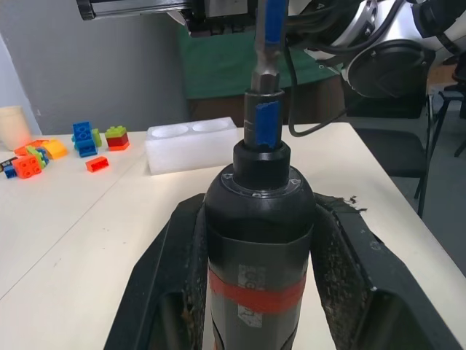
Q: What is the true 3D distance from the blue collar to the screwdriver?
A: The distance is about 1.2 inches.
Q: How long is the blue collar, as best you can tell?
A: I make the blue collar about 0.4 inches.
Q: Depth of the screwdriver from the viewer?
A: About 2.8 inches.
